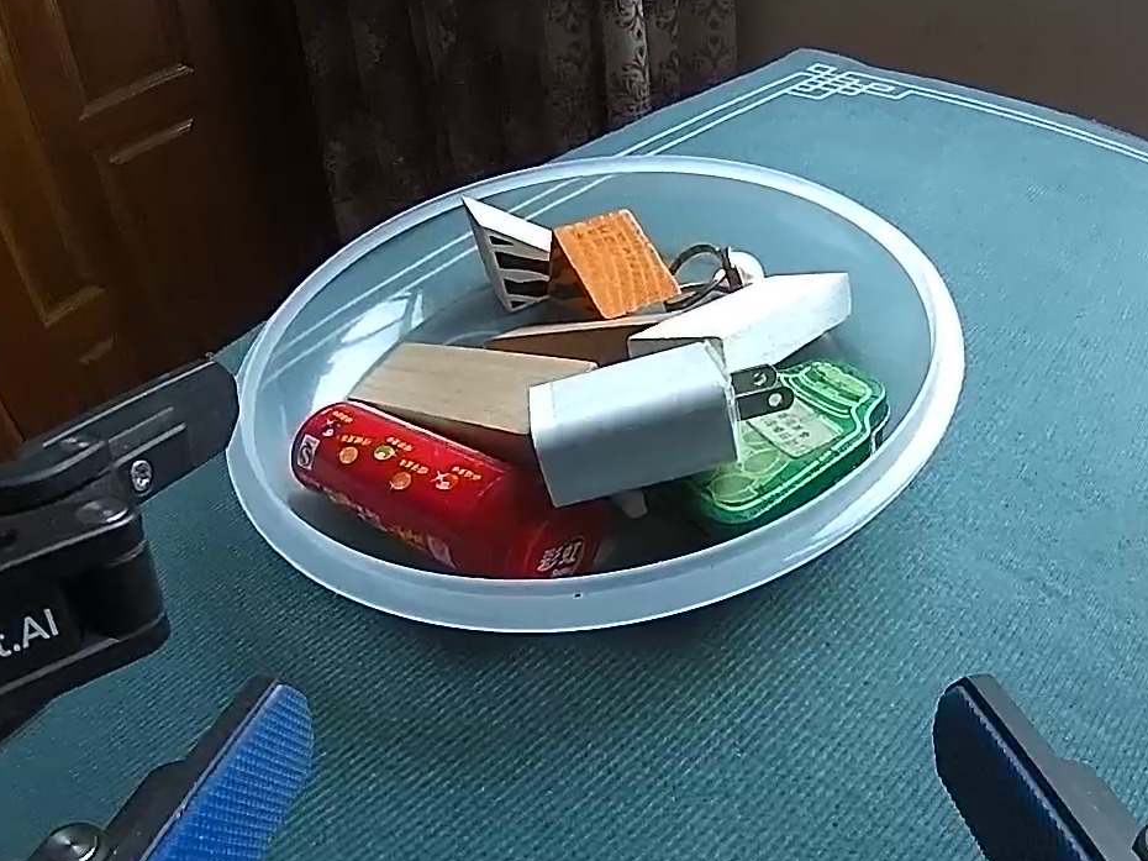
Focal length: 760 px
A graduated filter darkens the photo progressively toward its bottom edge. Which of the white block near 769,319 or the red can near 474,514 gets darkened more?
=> the red can
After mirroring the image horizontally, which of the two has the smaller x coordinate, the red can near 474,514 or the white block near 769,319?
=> the white block
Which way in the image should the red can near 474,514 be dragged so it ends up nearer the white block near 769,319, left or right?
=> right
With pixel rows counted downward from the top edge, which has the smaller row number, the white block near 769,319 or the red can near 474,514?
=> the white block
